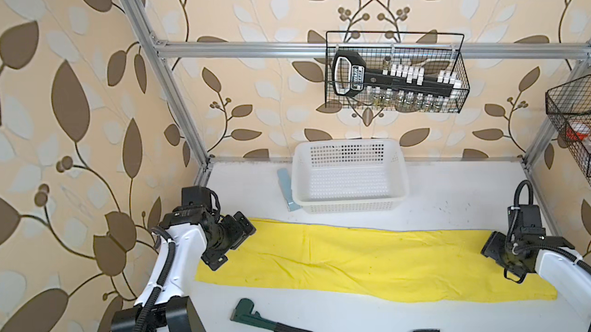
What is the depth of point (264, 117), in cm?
113.2
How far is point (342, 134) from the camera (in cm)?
118.6
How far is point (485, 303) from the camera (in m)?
0.892
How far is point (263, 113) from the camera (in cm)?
111.6
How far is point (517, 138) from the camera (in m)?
1.192
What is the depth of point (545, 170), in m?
1.194
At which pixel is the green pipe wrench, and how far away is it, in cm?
(245, 312), 86.7 cm
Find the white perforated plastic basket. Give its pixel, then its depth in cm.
(327, 175), 119.0 cm
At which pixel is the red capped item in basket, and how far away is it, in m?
(577, 131), 0.821 m
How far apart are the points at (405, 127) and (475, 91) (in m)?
0.241
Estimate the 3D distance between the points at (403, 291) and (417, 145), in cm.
54.8
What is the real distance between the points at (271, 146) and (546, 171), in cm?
96.7
